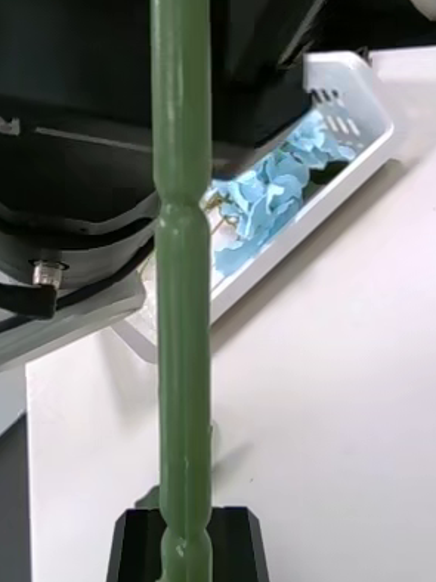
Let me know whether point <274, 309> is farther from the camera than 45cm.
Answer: Yes.
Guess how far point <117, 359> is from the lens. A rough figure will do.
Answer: 72cm.
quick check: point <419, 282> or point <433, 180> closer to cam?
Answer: Point <419, 282>.
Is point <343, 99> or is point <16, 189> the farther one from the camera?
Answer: Point <343, 99>.
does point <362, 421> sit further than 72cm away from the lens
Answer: No.
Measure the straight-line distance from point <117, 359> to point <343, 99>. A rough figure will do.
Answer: 40cm.
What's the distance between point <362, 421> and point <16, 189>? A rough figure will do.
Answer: 32cm.
